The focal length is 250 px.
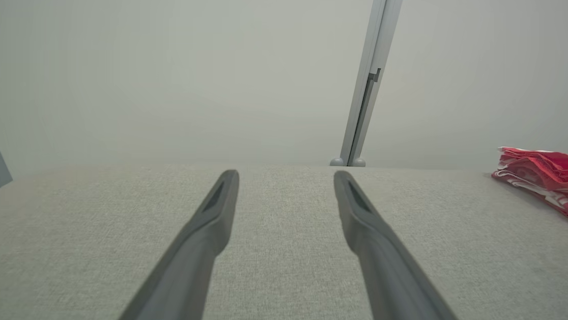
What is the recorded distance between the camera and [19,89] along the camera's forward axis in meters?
0.618

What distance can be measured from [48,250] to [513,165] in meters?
0.674

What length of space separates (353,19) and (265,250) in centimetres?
57.0

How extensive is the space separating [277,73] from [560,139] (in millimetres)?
990

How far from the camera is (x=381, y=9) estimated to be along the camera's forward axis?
22.77 inches

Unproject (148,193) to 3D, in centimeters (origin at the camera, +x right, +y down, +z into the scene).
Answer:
(-17.7, 4.4, 33.4)

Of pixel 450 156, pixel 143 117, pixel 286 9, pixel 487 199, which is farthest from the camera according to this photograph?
pixel 450 156

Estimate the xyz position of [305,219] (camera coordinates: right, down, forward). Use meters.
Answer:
(0.026, 0.071, 0.299)

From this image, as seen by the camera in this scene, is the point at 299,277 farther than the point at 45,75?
No

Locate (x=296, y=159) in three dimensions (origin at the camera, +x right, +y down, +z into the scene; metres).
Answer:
(0.038, -0.004, 0.736)

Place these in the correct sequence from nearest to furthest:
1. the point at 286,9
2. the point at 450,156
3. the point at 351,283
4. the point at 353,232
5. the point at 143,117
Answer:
the point at 353,232 → the point at 351,283 → the point at 286,9 → the point at 143,117 → the point at 450,156

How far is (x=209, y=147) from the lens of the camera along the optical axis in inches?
28.02

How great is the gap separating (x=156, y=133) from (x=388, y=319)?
0.739 meters

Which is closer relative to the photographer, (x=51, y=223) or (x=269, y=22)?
(x=51, y=223)

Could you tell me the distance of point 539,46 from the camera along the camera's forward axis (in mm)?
635

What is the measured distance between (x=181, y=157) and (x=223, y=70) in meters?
0.277

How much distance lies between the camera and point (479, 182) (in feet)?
1.382

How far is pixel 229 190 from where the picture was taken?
3.56 inches

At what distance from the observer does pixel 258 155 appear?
73.1 centimetres

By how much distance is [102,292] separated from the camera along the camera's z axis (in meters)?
0.206

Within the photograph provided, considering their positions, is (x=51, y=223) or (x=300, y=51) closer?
(x=51, y=223)

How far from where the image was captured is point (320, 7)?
1.861 feet

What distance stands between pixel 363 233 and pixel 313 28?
2.012 ft
